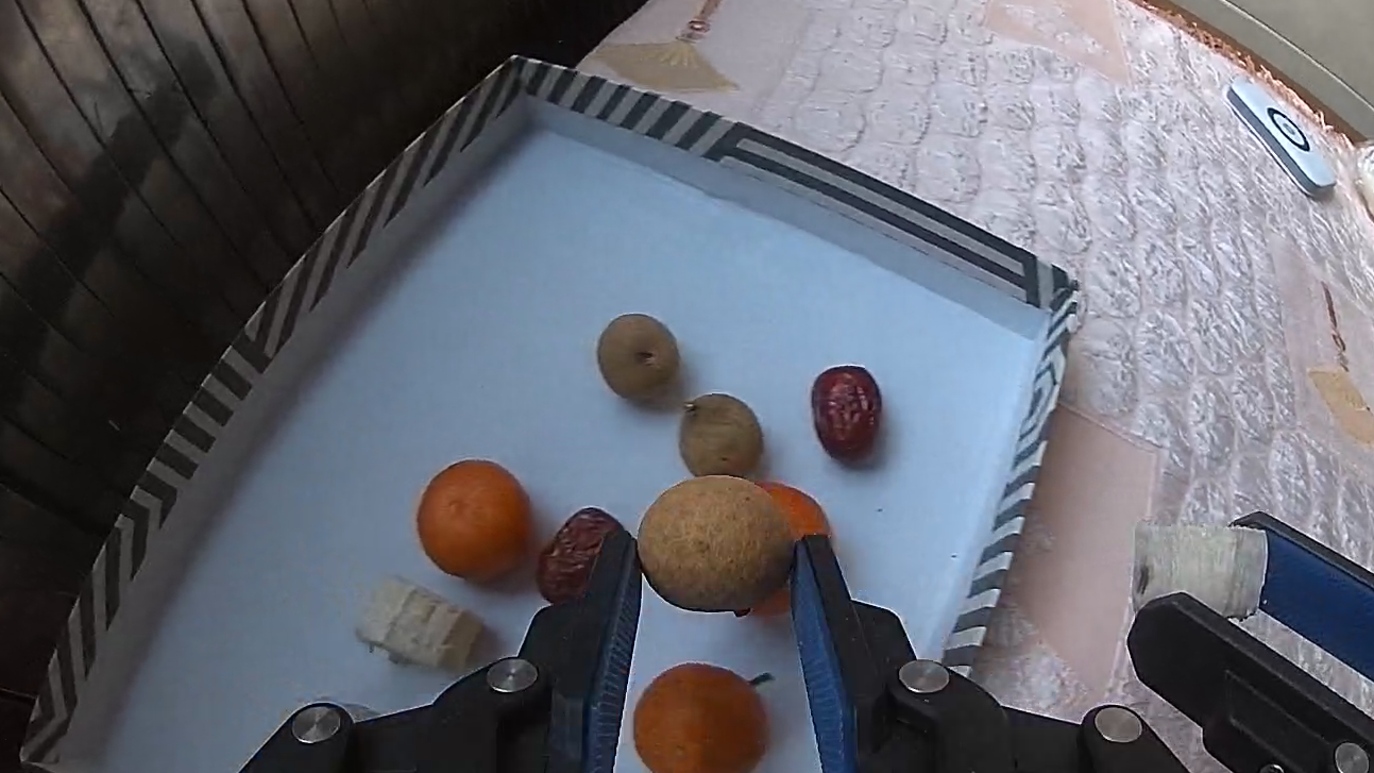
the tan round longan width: 27 mm
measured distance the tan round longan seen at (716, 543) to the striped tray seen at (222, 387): 166 mm
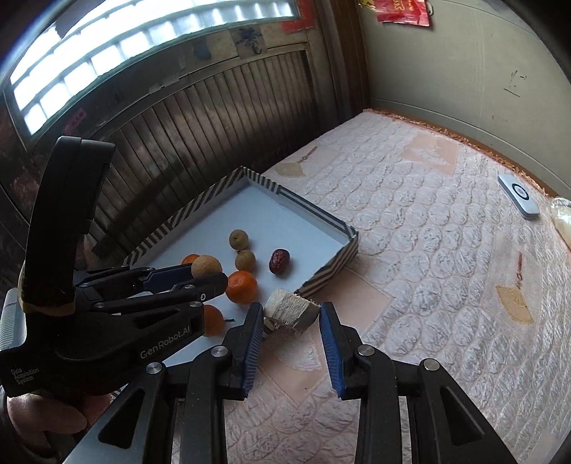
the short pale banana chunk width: 18 mm
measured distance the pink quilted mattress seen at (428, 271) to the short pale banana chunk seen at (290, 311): 171 mm
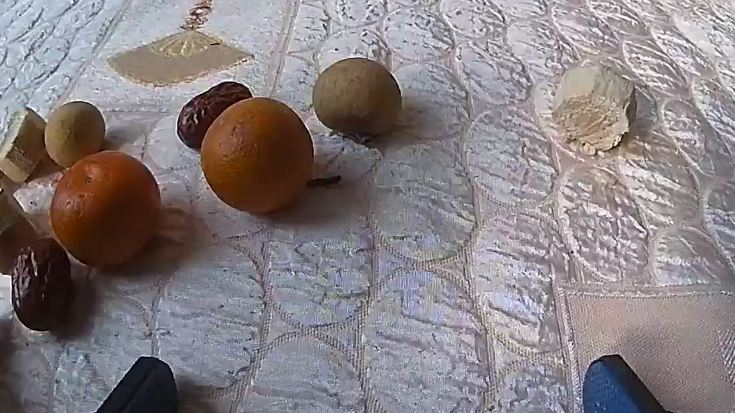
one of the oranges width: 32 mm
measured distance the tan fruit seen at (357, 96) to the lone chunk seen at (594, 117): 79 mm
